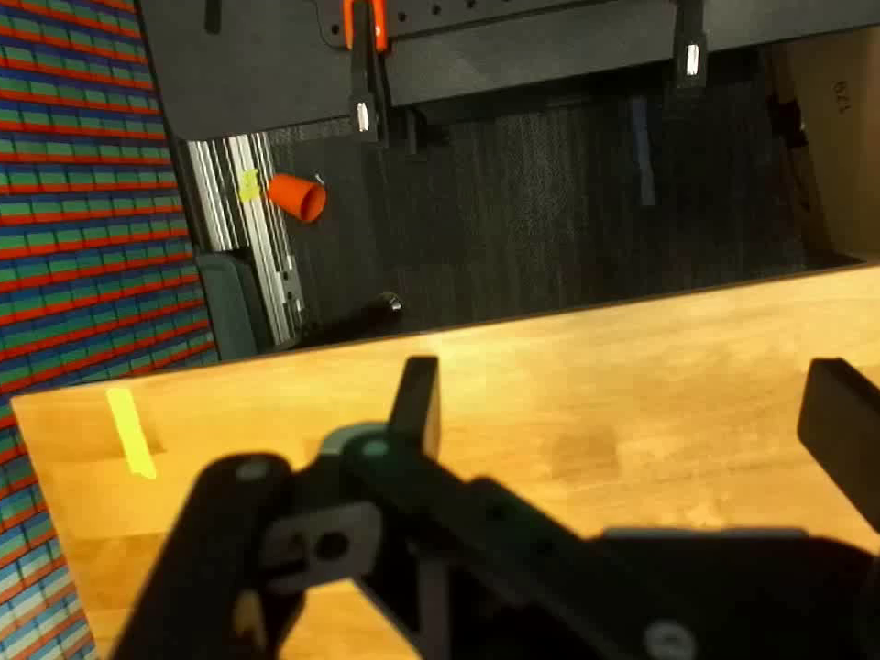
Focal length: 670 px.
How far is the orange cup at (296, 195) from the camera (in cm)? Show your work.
Physical size ≈ 11.1 cm
Edges: (269, 182), (323, 208)
Apparent size = sqrt((323 - 269)^2 + (208 - 182)^2) = 60 px
Depth = focal length * physical size / apparent size = 670 * 11.1 / 60 = 124.0 cm
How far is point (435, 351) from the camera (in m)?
0.545
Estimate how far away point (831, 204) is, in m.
0.932
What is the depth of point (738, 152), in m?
1.221
